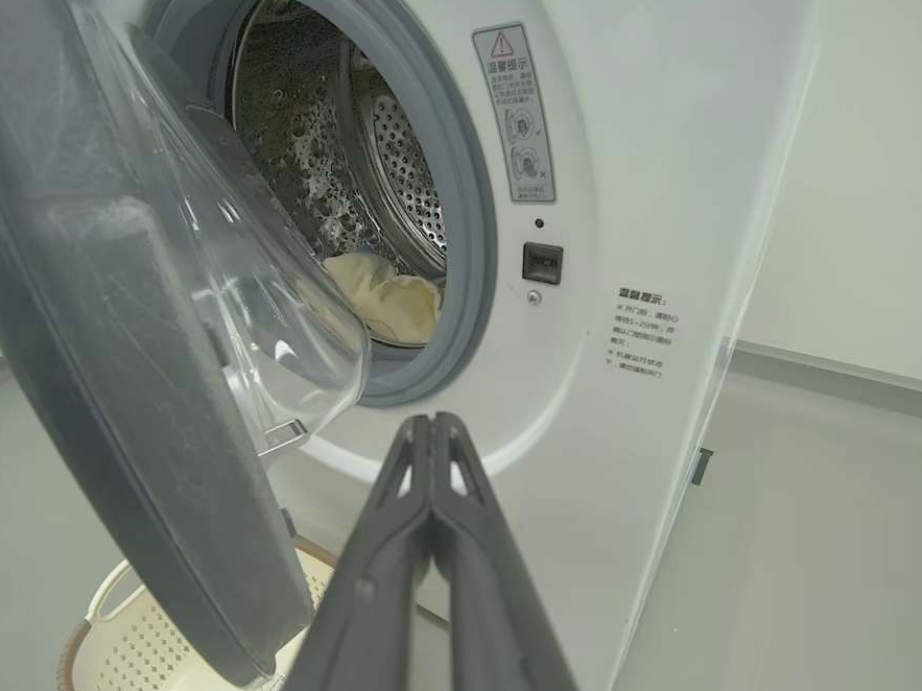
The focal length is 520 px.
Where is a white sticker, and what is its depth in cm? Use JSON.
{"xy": [499, 42], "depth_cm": 23.8}
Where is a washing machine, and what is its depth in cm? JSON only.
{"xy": [513, 143], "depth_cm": 26.1}
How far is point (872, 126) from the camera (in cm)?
65.3
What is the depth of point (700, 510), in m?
0.72
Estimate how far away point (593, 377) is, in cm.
28.9
